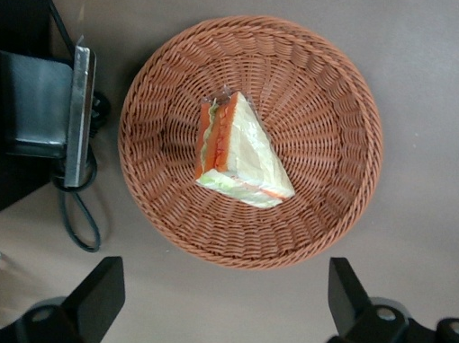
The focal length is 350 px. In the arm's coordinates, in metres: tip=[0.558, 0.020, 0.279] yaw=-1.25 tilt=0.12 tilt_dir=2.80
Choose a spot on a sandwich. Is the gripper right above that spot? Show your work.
Sandwich: at (238, 164)
Going straight down, the gripper lands at: (257, 150)
Gap right in the picture: about -0.016 m
Gap up in the picture: about -0.004 m
Picture right, in the arm's axes = (cos(yaw), sin(yaw)) = (cos(-1.25), sin(-1.25)) = (0.315, -0.949)
Picture up, in the arm's axes = (-sin(yaw), cos(yaw)) = (0.949, 0.315)
Move = gap right * picture right + gap up * picture up = -0.016 * (0.315, -0.949) + (-0.004) * (0.949, 0.315) = (-0.009, 0.014) m
Target = tip + move = (0.558, 0.020) + (-0.009, 0.014) = (0.549, 0.034) m
Length of the move = sqrt((-0.009)^2 + 0.014^2) = 0.017 m
Lined up (within 0.02 m)? 0.017 < 0.02, so yes
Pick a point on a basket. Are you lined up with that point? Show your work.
Basket: at (310, 94)
Going straight down, the gripper lands at: (257, 150)
Gap right in the picture: about 0.057 m
Gap up in the picture: about 0.050 m
Picture right, in the arm's axes = (cos(yaw), sin(yaw)) = (cos(-1.25), sin(-1.25)) = (0.315, -0.949)
Picture up, in the arm's axes = (-sin(yaw), cos(yaw)) = (0.949, 0.315)
Move = gap right * picture right + gap up * picture up = 0.057 * (0.315, -0.949) + 0.050 * (0.949, 0.315) = (0.065, -0.038) m
Target = tip + move = (0.558, 0.020) + (0.065, -0.038) = (0.623, -0.018) m
Length of the move = sqrt(0.065^2 + (-0.038)^2) = 0.075 m
Lined up (within 0.02 m)? 0.075 >= 0.02, so no
